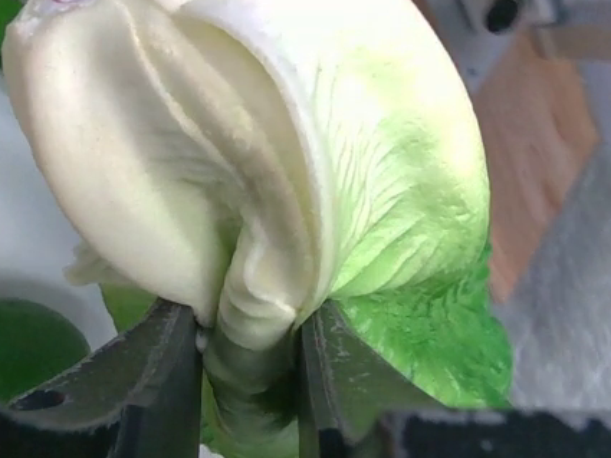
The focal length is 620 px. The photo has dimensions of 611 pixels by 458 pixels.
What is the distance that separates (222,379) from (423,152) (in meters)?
0.060

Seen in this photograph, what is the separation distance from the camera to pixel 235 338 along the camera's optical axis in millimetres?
115

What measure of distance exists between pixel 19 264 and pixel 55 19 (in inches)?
7.94

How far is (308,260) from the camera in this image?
110 millimetres

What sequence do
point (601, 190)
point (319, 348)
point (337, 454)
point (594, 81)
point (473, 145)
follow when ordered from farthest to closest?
point (601, 190), point (594, 81), point (473, 145), point (319, 348), point (337, 454)

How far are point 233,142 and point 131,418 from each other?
5.1 cm

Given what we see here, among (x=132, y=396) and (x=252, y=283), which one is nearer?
(x=132, y=396)

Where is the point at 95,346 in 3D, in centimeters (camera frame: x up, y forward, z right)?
(-5.8, 30.1, -10.3)

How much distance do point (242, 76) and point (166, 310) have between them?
0.145 ft

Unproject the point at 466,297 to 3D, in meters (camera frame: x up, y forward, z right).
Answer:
(-0.017, 0.157, 0.040)

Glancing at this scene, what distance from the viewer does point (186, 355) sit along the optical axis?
0.335 feet

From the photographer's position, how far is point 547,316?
613 mm

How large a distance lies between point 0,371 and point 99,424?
0.614 ft

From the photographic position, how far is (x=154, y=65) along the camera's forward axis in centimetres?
10.1

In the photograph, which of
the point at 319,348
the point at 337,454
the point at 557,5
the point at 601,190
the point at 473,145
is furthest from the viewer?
the point at 601,190

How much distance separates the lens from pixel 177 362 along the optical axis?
0.094 meters

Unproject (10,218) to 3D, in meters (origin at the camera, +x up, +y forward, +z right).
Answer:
(0.005, 0.270, -0.131)

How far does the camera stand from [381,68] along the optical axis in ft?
0.373

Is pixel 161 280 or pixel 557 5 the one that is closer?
pixel 161 280

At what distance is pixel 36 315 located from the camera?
24.5 cm

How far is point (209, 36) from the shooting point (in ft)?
0.328

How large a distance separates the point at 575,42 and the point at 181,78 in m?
0.396

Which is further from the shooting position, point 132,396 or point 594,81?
point 594,81
